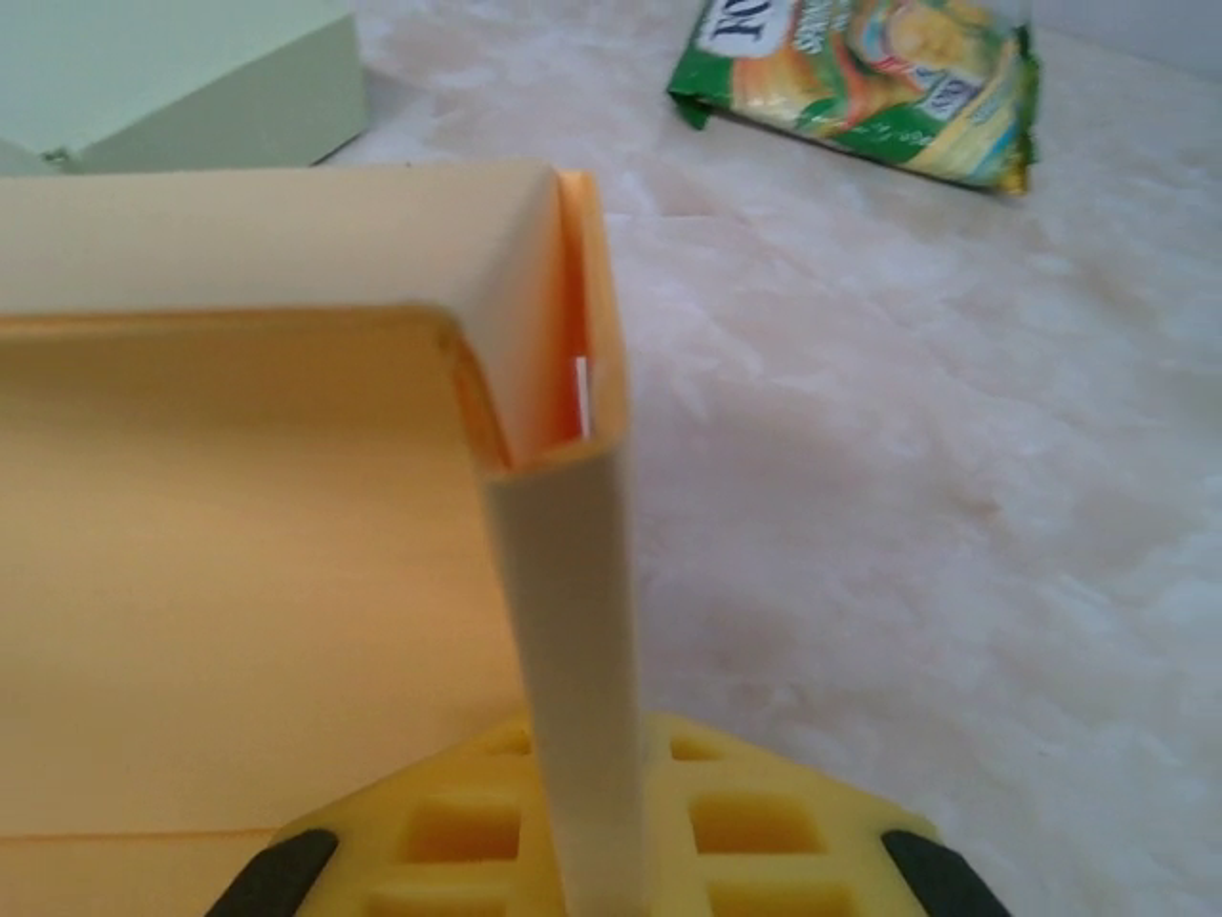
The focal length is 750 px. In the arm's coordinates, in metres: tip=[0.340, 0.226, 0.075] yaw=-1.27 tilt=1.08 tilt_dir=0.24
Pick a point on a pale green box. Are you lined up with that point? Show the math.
Pale green box: at (111, 85)
Spot straight below the gripper: (570, 846)
Error right in the image: about -0.130 m
Error up in the image: about 0.170 m
Image right, in the arm's axes = (cos(yaw), sin(yaw)) = (cos(-1.27), sin(-1.27)) = (0.296, -0.955)
Image up, in the arm's axes = (-sin(yaw), cos(yaw)) = (0.955, 0.296)
Move = error right * image right + error up * image up = -0.130 * (0.296, -0.955) + 0.170 * (0.955, 0.296) = (0.124, 0.174) m
Target = tip + move = (0.340, 0.226) + (0.124, 0.174) = (0.464, 0.400) m
Length of the move = sqrt(0.124^2 + 0.174^2) = 0.214 m
Lined up (within 0.02 m)? 0.214 >= 0.02, so no
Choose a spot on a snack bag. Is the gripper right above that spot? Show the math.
Snack bag: at (923, 86)
Spot straight below the gripper: (570, 846)
Error right in the image: about 0.127 m
Error up in the image: about 0.263 m
Image right, in the arm's axes = (cos(yaw), sin(yaw)) = (cos(-1.27), sin(-1.27)) = (0.296, -0.955)
Image up, in the arm's axes = (-sin(yaw), cos(yaw)) = (0.955, 0.296)
Move = error right * image right + error up * image up = 0.127 * (0.296, -0.955) + 0.263 * (0.955, 0.296) = (0.289, -0.043) m
Target = tip + move = (0.340, 0.226) + (0.289, -0.043) = (0.629, 0.183) m
Length of the move = sqrt(0.289^2 + (-0.043)^2) = 0.292 m
Lined up (within 0.02 m)? 0.292 >= 0.02, so no
